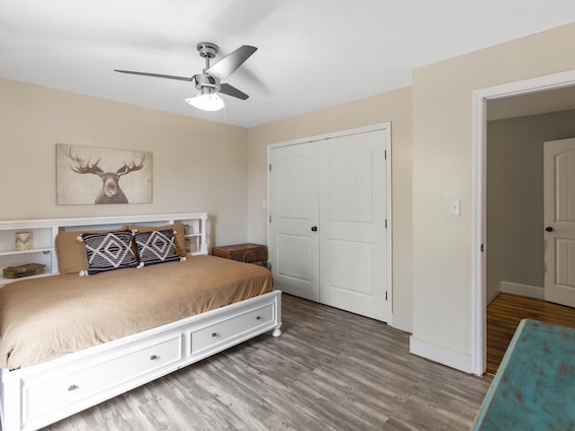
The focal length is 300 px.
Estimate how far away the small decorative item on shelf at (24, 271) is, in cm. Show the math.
Edge pixels: (2, 274), (45, 267)
Physical size ~ 39.0 cm
Size in pixels = sqrt((45 - 2)**2 + (274 - 267)**2) = 44 px
Depth = focal length * physical size / size in pixels = 300 * 39.0 / 44 = 265.9 cm
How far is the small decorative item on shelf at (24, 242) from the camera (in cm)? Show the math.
Edge pixels: (23, 231), (23, 250)
Physical size ~ 17.7 cm
Size in pixels = 250 - 231 = 19 px
Depth = focal length * physical size / size in pixels = 300 * 17.7 / 19 = 279.5 cm
